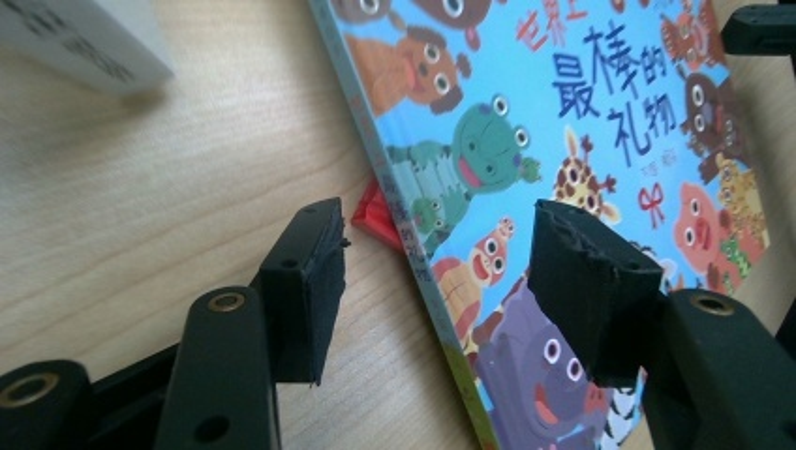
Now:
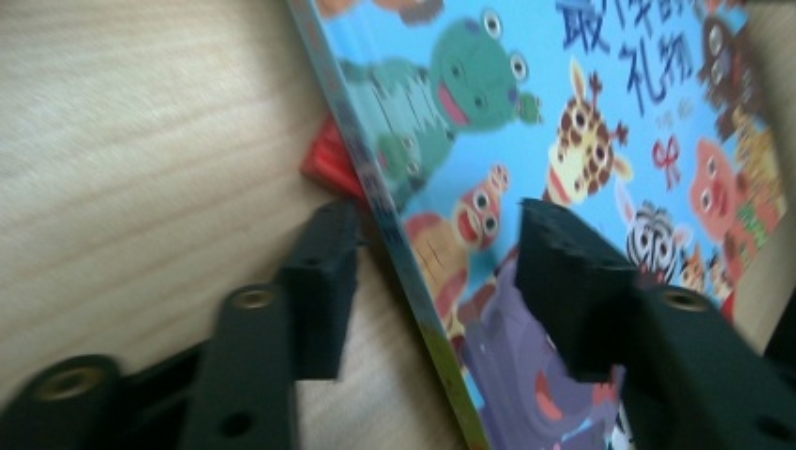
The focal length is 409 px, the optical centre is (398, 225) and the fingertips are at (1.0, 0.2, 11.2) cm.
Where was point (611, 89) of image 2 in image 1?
[600, 147]
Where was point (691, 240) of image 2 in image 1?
[675, 272]
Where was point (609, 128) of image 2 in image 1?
[598, 180]
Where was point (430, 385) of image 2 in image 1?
[449, 393]
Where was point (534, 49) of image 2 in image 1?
[534, 121]
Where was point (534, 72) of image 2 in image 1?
[534, 140]
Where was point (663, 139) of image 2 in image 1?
[648, 186]
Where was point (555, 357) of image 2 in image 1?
[553, 371]
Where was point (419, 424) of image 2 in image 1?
[439, 425]
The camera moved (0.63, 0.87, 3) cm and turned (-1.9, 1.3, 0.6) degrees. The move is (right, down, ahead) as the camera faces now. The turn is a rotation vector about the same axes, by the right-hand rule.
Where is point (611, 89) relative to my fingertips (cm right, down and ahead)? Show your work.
Match in image 1: (600, 147)
Lens distortion: small
Without the rotation = (600, 147) rotated by (1.9, -1.3, -0.6) degrees = (589, 132)
Disparity in y = 132 - 89 = 43 px
Pixels from centre = 132 - 225 = -93 px
Depth = (focal length * move down - pixels from centre * move ahead) / disparity = (409 * 0.87 - (-93) * 3) / 43 = (355.83 - (-279)) / 43 = 634.83 / 43 = 14.8 cm
Right of the camera = (x - centre x) * depth / focal length = (611 - 398) * 14.8 / 409 = 7.7 cm
Down from the camera = (y - centre y) * depth / focal length = (89 - 225) * 14.8 / 409 = -4.9 cm
From the fingertips = (right, down, depth) - fingertips = (7.7, -4.9, 14.8) - (1.0, 0.2, 11.2) = (6.7, -5.1, 3.6) cm
Between the fingers? no
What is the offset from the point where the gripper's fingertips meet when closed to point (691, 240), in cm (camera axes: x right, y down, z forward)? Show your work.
Match in image 1: (675, 272)
Lens distortion: small
Without the rotation = (675, 272) rotated by (1.9, -1.3, -0.6) degrees = (661, 255)
Disparity in x = 661 - 691 = -30 px
Pixels from centre = 661 - 398 = 263 px
Depth = (focal length * move right - pixels from centre * move ahead) / disparity = (409 * 0.63 - 263 * 3) / (-30) = (257.67 - 789) / (-30) = -531.33 / (-30) = 17.7 cm
Right of the camera: about 12.9 cm
Down from the camera: about 0.7 cm
From the fingertips = (right, down, depth) - fingertips = (12.9, 0.7, 17.7) - (1.0, 0.2, 11.2) = (11.9, 0.5, 6.5) cm
Between the fingers? no
